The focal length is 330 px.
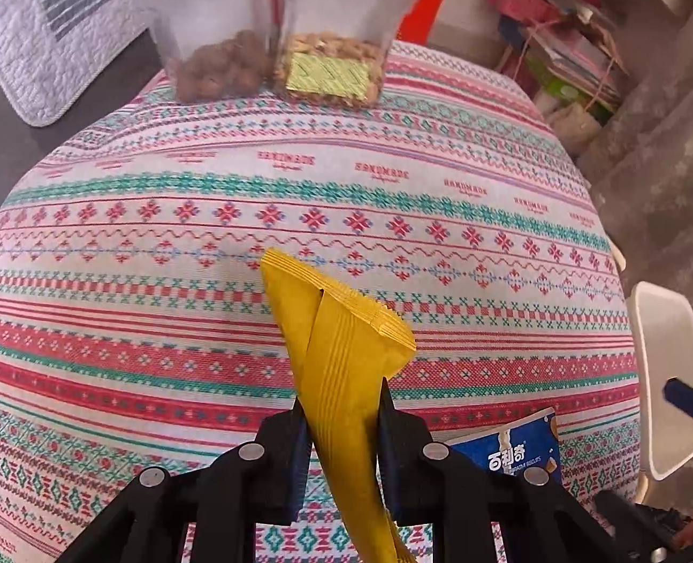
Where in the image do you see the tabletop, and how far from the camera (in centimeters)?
[136,287], 17.0 centimeters

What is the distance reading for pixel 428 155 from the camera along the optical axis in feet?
0.821

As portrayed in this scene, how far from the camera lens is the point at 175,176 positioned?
0.670 ft

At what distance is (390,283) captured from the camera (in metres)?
0.201

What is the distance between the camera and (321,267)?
196mm

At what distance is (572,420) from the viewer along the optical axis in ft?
0.609

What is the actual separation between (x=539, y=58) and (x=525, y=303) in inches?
31.03

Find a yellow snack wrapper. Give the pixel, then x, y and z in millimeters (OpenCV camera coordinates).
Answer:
(345, 362), at (0, 24, 98)

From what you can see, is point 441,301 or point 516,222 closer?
point 441,301

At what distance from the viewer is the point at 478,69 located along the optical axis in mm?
335

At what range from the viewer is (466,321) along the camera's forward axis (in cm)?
20.1

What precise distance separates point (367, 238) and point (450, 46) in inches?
43.43

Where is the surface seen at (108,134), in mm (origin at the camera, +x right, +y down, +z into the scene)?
(-226, -148, 232)

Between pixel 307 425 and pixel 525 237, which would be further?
pixel 525 237

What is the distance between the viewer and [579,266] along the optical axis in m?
0.240

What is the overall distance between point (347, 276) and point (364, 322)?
97mm

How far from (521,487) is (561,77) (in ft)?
2.918

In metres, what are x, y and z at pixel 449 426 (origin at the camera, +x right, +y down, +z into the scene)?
(0.060, 0.083, 0.172)

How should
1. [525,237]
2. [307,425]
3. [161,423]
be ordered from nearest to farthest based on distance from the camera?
[307,425], [161,423], [525,237]
